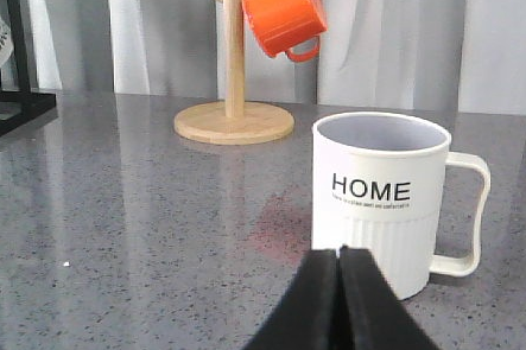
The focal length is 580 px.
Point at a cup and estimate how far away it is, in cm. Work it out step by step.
Position in the image: (285, 14)
Endpoints: (254, 34), (322, 9)
Span in the image = sqrt((322 - 254)**2 + (34 - 9)**2) = 72 px
Real span ~ 7.4 cm
Distance = focal length * real span / span in the image = 580 * 7.4 / 72 = 59.6 cm
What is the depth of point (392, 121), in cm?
38.6
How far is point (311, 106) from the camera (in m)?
0.76
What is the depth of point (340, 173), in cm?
32.5
